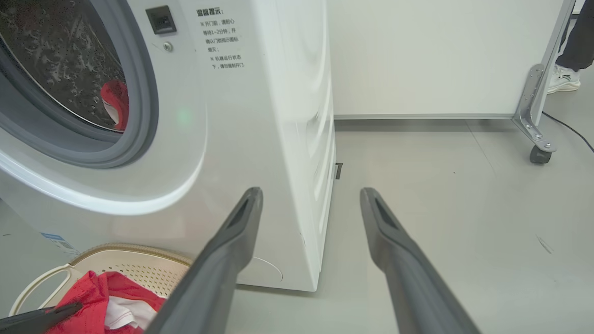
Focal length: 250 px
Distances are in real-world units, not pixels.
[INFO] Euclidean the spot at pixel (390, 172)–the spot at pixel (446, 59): 344 mm.
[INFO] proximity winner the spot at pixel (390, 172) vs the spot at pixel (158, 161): The spot at pixel (158, 161).
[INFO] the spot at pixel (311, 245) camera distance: 385 mm.
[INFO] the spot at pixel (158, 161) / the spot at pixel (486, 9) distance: 815 mm.
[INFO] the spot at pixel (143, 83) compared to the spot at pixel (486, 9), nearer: The spot at pixel (143, 83).
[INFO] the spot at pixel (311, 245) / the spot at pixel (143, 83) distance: 300 mm.
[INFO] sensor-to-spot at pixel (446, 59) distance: 704 mm.
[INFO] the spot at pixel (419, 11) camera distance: 662 mm.
